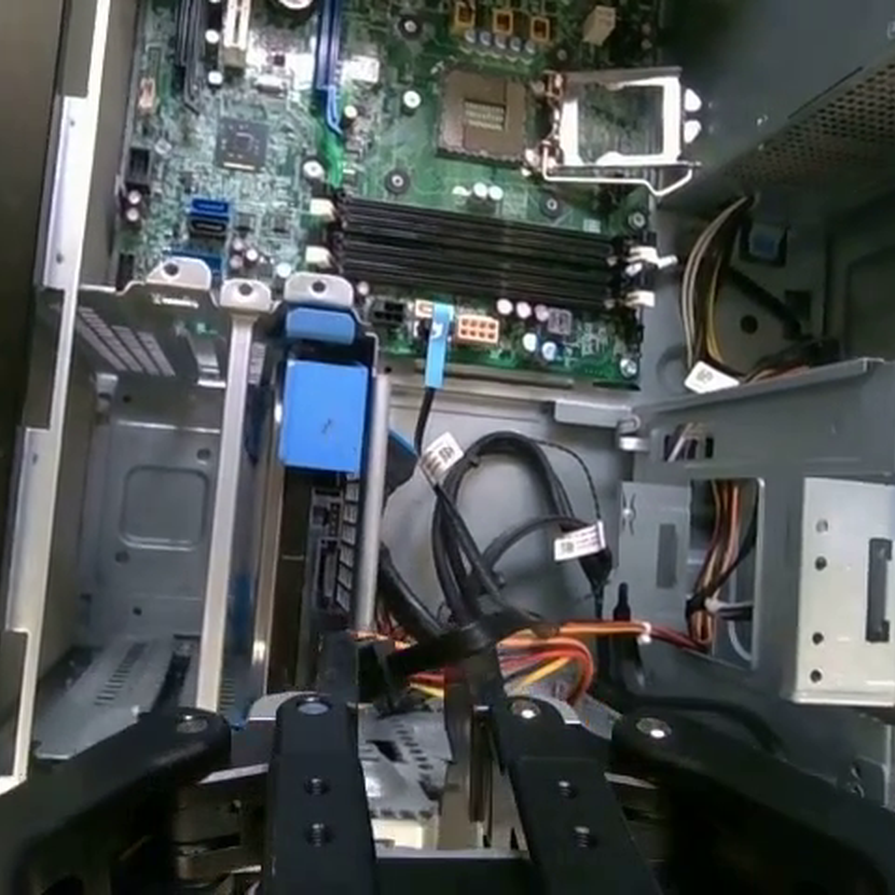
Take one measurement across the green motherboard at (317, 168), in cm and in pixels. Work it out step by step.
True size: about 24.1 cm
Edge pixels: (128, 155), (643, 193)
Size in pixels = sqrt((643 - 128)^2 + (193 - 155)^2) = 516 px
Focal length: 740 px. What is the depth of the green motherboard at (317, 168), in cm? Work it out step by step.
Depth = focal length * true size / size in pixels = 740 * 24.1 / 516 = 34.6 cm
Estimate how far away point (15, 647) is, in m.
0.163
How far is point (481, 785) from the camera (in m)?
0.121
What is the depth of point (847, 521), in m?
0.203
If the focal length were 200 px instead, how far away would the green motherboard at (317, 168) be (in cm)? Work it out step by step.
Depth = focal length * true size / size in pixels = 200 * 24.1 / 516 = 9.3 cm
